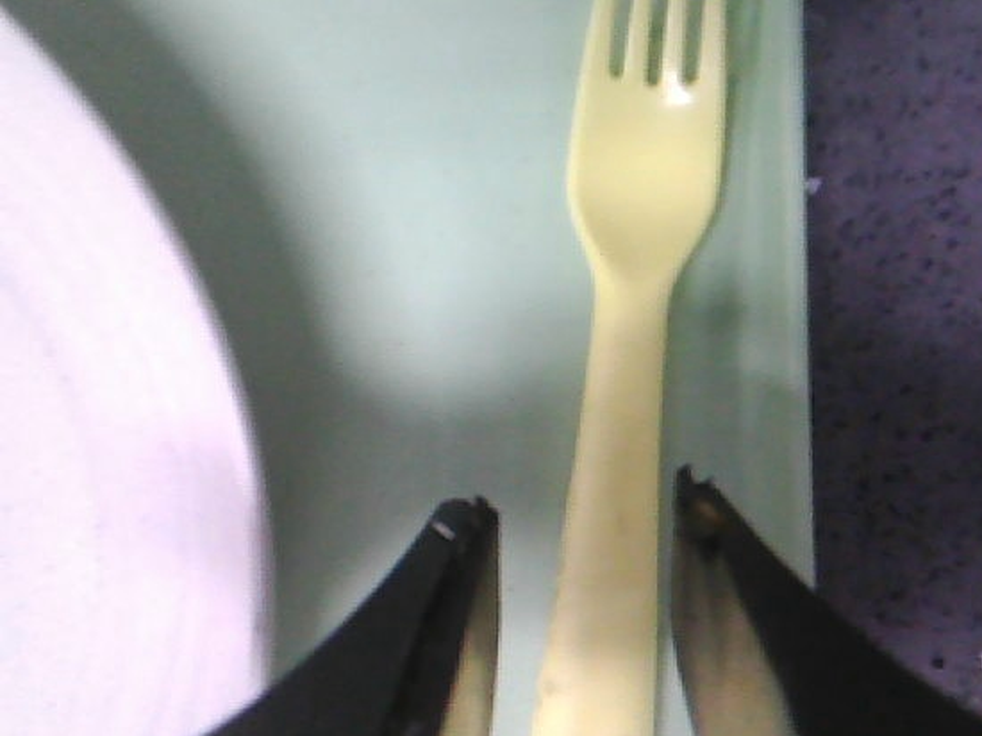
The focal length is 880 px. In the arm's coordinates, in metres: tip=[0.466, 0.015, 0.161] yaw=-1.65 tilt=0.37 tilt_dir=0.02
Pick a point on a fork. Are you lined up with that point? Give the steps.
Fork: at (645, 158)
Spot straight below the gripper: (593, 510)
Gap right in the image: about 0.010 m
Gap up in the image: about 0.060 m
Image right, in the arm's axes = (cos(yaw), sin(yaw)) = (cos(-1.65), sin(-1.65)) = (-0.079, -0.997)
Image up, in the arm's axes = (-sin(yaw), cos(yaw)) = (0.997, -0.079)
Move = gap right * image right + gap up * image up = 0.010 * (-0.079, -0.997) + 0.060 * (0.997, -0.079) = (0.059, -0.015) m
Target = tip + move = (0.466, 0.015) + (0.059, -0.015) = (0.525, 0.000) m
Distance to move = sqrt(0.059^2 + (-0.015)^2) = 0.061 m
Lined up (within 0.02 m)? 0.061 >= 0.02, so no
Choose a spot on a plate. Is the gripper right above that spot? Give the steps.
Plate: at (133, 527)
Spot straight below the gripper: (593, 510)
Gap right in the image: about -0.081 m
Gap up in the image: about -0.001 m
Image right, in the arm's axes = (cos(yaw), sin(yaw)) = (cos(-1.65), sin(-1.65)) = (-0.079, -0.997)
Image up, in the arm's axes = (-sin(yaw), cos(yaw)) = (0.997, -0.079)
Move = gap right * image right + gap up * image up = -0.081 * (-0.079, -0.997) + (-0.001) * (0.997, -0.079) = (0.005, 0.081) m
Target = tip + move = (0.466, 0.015) + (0.005, 0.081) = (0.471, 0.096) m
Distance to move = sqrt(0.005^2 + 0.081^2) = 0.081 m
Lined up (within 0.02 m)? 0.081 >= 0.02, so no
